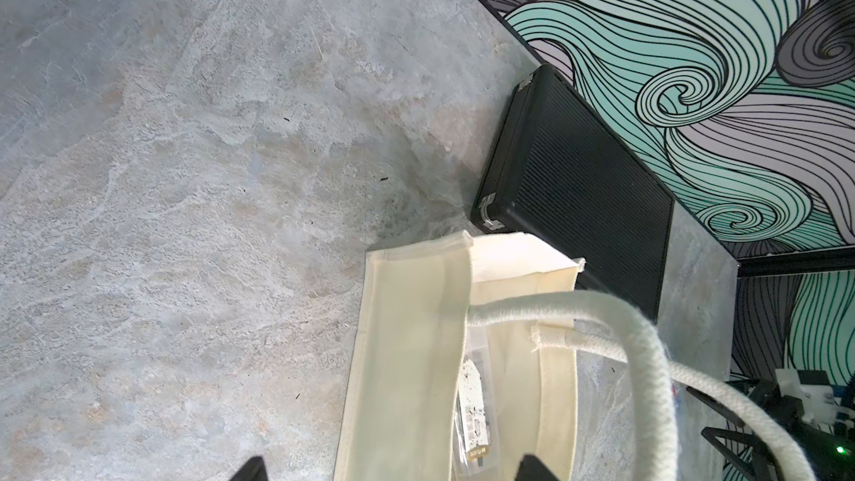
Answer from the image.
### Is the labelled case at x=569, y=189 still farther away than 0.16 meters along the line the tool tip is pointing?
Yep

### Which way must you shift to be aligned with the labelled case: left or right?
Right

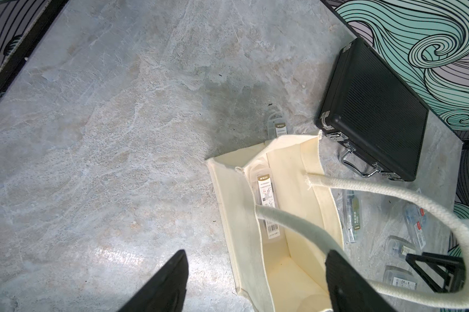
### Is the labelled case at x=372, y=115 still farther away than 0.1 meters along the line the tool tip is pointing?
Yep

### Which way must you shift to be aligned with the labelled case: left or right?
Right

